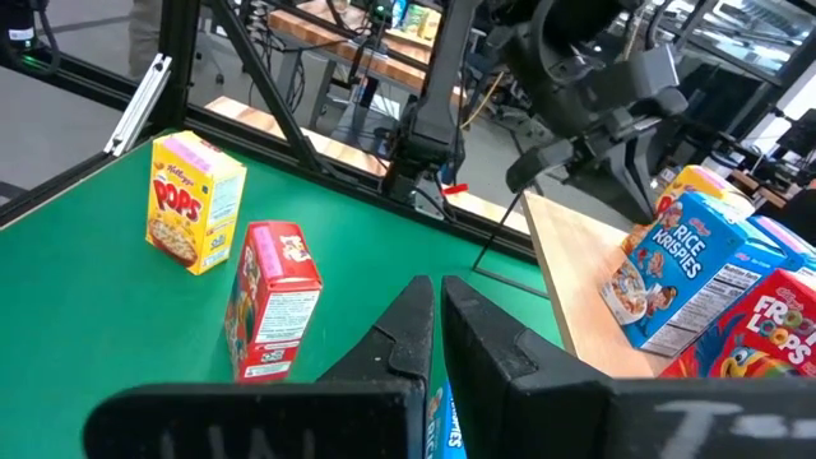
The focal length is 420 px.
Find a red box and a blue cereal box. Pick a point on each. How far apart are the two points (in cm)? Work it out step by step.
Red box: at (278, 286), depth ~ 28.8 cm
Blue cereal box: at (704, 255), depth ~ 32.0 cm
Difference across the image ~ 32.1 cm
Depth difference = 32.0 - 28.8 = 3.2 cm
Distance = sqrt(difference across the image**2 + depth difference**2) = sqrt(32.1**2 + 3.2**2) = 32.3 cm
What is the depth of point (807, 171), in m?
3.199
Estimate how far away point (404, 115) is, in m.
0.629
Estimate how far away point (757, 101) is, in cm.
423.5
